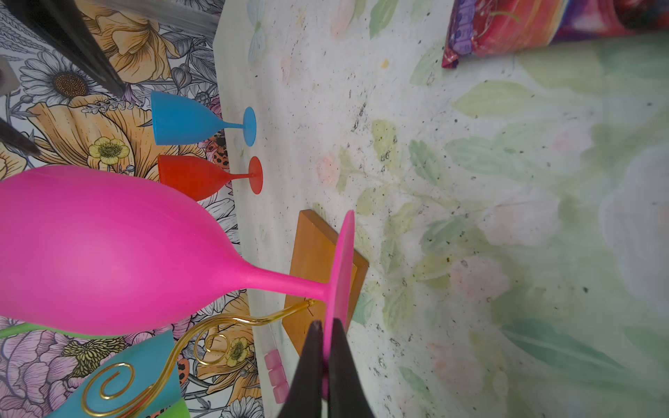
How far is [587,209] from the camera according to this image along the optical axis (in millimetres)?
128

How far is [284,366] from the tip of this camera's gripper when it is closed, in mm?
473

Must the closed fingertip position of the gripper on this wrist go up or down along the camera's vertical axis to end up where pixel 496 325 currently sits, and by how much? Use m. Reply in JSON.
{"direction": "down", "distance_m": 0.032}

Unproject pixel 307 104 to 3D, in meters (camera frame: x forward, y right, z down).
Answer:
(0.329, -0.028, -0.128)

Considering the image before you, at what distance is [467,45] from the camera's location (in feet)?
0.488

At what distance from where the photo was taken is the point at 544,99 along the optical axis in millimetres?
137

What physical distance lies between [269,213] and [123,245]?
38.0 cm

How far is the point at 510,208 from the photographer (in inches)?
6.09

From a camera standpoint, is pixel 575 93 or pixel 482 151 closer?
pixel 575 93

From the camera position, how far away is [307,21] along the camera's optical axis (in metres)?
0.314

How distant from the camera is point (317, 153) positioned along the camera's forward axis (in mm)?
320

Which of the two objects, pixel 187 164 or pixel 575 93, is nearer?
pixel 575 93

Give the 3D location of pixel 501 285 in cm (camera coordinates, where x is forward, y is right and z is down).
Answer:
(16.3, 12.1, 5.4)

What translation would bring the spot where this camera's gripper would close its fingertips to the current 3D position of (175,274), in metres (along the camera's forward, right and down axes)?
(0.001, -0.063, -0.023)

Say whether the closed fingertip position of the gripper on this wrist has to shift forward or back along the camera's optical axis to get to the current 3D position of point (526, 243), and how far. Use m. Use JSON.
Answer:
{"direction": "forward", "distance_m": 0.054}

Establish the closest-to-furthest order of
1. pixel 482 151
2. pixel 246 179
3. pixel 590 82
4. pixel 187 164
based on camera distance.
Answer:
1. pixel 590 82
2. pixel 482 151
3. pixel 187 164
4. pixel 246 179

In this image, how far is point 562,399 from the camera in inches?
5.62

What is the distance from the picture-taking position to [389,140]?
0.225m

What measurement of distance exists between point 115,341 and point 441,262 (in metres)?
0.650

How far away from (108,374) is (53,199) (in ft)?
0.705

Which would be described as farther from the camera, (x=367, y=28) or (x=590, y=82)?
(x=367, y=28)

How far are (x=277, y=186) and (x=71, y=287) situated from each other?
13.67 inches

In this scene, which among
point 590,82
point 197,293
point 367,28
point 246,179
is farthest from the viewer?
point 246,179

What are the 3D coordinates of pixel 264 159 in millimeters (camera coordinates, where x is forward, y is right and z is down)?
(464, -125, -80)

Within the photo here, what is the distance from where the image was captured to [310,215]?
0.324 metres

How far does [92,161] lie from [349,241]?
663 millimetres

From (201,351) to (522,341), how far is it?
2.151 ft
